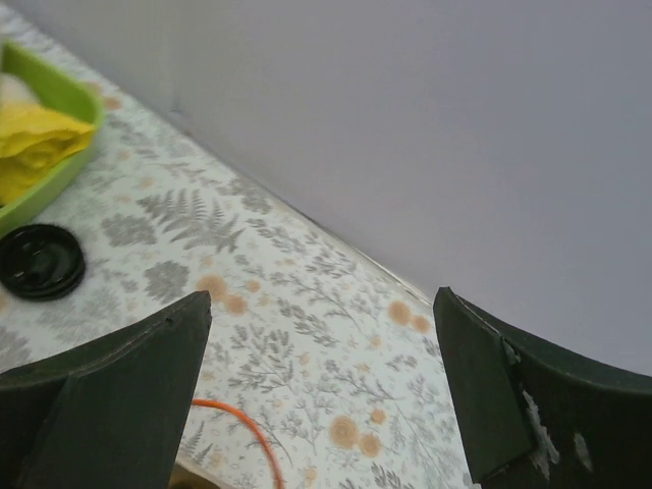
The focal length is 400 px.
(1) How far apart, point to point, are point <551, 79> and point <40, 157>? [mm] No need to be exact. Answer in JSON.
Solution: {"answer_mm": 565}
(2) How far apart, point to point, are point <122, 170> and point <410, 364>? [mm] No need to be exact. Answer in JSON.
Solution: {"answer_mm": 519}
(3) How far apart, point to point, are point <4, 215> and point <314, 259>? [mm] No need to be exact. Answer in JSON.
Solution: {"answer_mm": 393}
(4) What's the camera's distance to point <122, 170>? [mm] No need to be exact. Answer in JSON.
Solution: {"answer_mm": 592}
(5) If I'm looking through this camera, how far away is point <464, 314>? [mm] No need to be exact. Answer in JSON.
Solution: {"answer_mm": 120}
